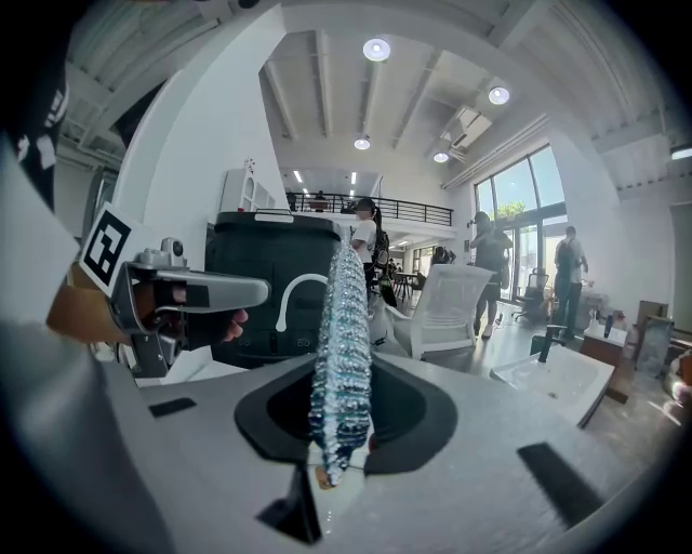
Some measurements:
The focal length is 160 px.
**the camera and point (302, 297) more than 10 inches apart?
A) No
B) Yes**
B) Yes

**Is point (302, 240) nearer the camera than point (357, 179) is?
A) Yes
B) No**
A) Yes

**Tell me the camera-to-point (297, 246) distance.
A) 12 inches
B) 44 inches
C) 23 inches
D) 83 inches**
C) 23 inches

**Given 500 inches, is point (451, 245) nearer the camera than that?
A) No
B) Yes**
B) Yes

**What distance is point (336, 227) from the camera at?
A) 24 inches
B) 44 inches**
A) 24 inches

